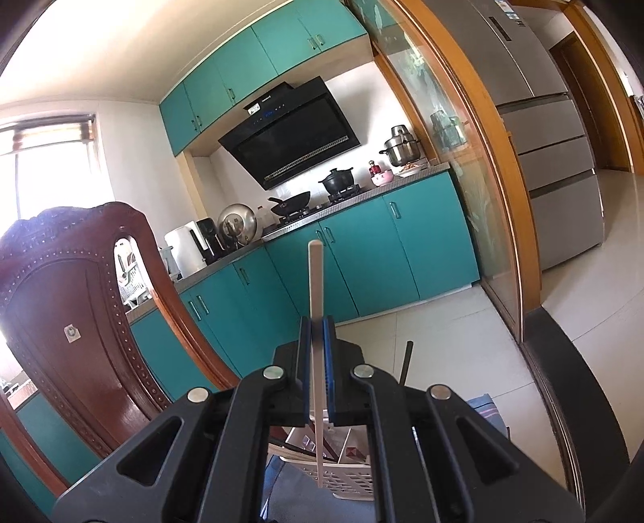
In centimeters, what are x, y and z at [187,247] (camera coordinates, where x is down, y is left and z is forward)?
(-7.5, 69.2, 118.6)

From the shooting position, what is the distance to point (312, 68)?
1409 millimetres

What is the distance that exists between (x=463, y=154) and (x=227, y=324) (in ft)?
4.61

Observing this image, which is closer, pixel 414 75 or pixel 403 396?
pixel 403 396

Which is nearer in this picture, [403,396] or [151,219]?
[403,396]

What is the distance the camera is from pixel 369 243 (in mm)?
1482

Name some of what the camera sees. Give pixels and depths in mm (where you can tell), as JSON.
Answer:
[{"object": "black range hood", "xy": [290, 133], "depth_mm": 1660}, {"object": "bright window", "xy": [48, 173]}, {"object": "steel fridge", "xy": [552, 133]}, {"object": "carved wooden chair", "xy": [81, 322]}]

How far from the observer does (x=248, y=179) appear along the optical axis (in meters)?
2.11

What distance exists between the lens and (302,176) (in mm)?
1947

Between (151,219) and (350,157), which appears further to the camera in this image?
(350,157)

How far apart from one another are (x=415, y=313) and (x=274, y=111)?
1.68m

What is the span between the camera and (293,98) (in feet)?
4.73

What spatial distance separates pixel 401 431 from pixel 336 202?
154.7cm

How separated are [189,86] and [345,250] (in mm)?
1949

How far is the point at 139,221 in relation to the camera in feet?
1.18

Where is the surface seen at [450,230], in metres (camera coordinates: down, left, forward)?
(-0.185, -0.778, 1.306)

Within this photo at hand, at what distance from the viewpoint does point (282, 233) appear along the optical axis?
1620mm

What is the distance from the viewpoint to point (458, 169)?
3.585 ft
